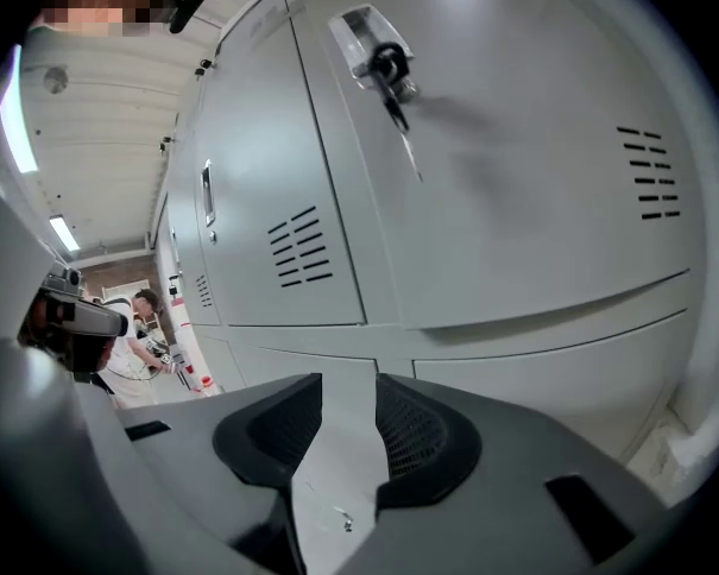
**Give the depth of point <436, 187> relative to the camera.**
8.8 cm

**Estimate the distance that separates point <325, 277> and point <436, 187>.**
10.7 cm

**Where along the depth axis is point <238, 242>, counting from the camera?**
19.9 cm

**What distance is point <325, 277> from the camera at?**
15.1 cm

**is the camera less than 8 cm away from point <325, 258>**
No

